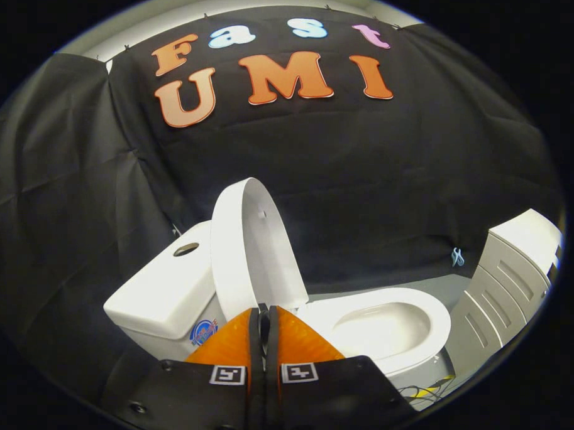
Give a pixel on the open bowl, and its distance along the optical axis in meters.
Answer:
[384, 326], 0.495 meters

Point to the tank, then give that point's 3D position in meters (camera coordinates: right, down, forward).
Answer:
(164, 288), at (-0.159, 0.110, 0.219)

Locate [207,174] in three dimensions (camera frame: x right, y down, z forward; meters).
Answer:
(-0.386, -0.236, 0.941)

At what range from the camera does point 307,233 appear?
105.9cm

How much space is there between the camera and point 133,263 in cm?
74.0

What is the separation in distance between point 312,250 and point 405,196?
2.013ft

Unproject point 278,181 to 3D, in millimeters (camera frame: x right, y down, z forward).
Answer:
(-36, -182, 948)

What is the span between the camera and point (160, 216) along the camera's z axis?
0.916m

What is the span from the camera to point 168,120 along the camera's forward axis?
81.3 centimetres

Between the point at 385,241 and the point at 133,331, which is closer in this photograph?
the point at 133,331

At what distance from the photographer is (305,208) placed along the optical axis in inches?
39.54

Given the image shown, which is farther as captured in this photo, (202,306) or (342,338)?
(342,338)

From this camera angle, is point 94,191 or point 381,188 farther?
point 381,188

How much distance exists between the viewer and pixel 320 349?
82mm

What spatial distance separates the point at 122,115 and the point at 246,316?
1.227 m

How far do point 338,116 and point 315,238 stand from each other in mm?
706

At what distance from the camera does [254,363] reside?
68mm

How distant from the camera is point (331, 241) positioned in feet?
3.529

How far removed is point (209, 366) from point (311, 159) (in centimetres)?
93.2

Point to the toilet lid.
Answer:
(251, 244)
